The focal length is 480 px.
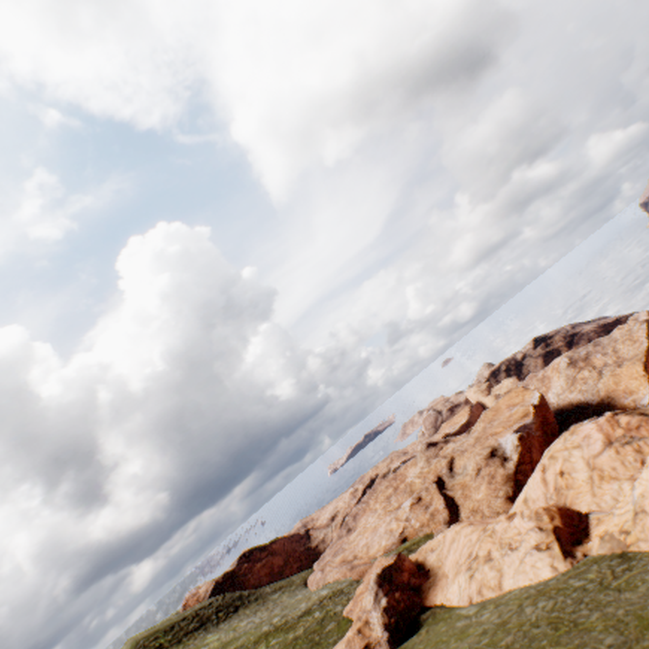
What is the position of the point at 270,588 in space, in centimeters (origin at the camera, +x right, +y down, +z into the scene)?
(-701, 3517, 6212)

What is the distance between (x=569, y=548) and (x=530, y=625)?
7619mm

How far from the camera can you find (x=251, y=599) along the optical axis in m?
59.6

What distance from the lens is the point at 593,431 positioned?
3270 cm

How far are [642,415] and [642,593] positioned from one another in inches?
686

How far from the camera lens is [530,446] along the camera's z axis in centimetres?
4773

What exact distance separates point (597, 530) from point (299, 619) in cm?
2683

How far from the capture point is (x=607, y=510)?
27.2 m

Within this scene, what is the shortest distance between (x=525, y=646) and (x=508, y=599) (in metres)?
7.32

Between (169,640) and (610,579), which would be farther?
(169,640)

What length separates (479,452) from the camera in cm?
5226

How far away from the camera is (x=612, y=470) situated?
98.2 feet

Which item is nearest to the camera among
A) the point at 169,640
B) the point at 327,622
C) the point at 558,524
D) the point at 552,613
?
the point at 552,613

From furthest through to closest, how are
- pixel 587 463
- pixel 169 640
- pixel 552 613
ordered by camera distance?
pixel 169 640 > pixel 587 463 > pixel 552 613

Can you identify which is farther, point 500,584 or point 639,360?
point 639,360

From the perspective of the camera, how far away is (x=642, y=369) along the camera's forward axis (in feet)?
200

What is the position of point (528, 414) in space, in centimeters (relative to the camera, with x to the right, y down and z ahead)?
(2471, 1102, 5707)

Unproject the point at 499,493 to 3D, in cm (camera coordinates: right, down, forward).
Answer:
(1697, 1651, 4563)

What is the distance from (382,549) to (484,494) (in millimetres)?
12840

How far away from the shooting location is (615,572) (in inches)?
803

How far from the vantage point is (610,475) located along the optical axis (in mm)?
29793

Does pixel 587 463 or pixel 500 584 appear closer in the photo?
pixel 500 584

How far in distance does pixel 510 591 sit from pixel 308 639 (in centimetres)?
1650
